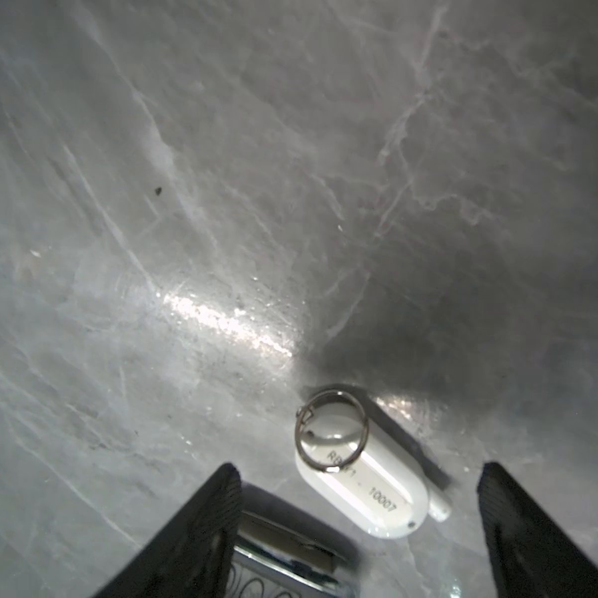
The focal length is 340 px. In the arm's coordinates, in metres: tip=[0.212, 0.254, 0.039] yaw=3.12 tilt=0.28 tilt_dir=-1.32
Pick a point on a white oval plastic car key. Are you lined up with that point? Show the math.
White oval plastic car key: pixel (373, 492)
Going straight down, the gripper lands at: (355, 433)
Error right in the image ~ 0.006 m
Error up in the image ~ -0.019 m
Image right, in the arm's axes = (cos(yaw), sin(yaw)) = (cos(3.12), sin(3.12)) = (-1.000, 0.022)
Image up, in the arm's axes = (-sin(yaw), cos(yaw)) = (-0.022, -1.000)
Move = error right * image right + error up * image up = 0.006 * (-1.000, 0.022) + (-0.019) * (-0.022, -1.000) = (-0.006, 0.019) m
Target = tip + move = (0.212, 0.254) + (-0.006, 0.019) = (0.206, 0.273) m
Distance to move = sqrt((-0.006)**2 + 0.019**2) = 0.01992 m
Lined up (within 0.02 m)? 0.01992 < 0.02, so yes
